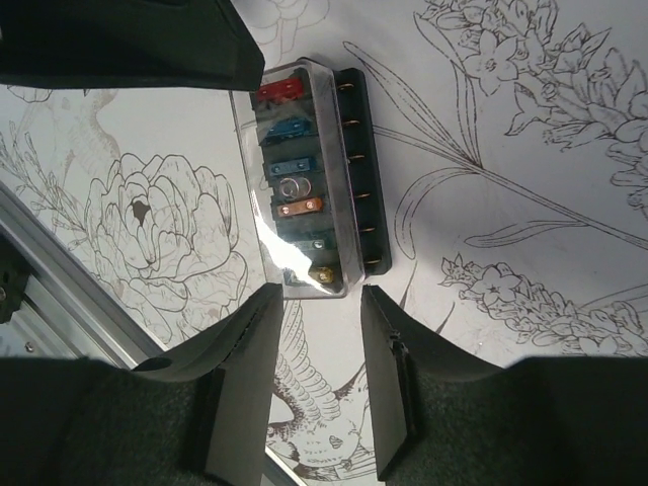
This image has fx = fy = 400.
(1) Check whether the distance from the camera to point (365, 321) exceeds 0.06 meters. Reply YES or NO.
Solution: YES
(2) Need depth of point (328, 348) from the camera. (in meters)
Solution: About 0.219 meters
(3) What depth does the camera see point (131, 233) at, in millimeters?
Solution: About 261 millimeters
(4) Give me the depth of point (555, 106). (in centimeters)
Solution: About 15.3 centimeters
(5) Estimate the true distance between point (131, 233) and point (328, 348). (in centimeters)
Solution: About 15.1 centimeters
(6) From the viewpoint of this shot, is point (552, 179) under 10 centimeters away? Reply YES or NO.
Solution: NO
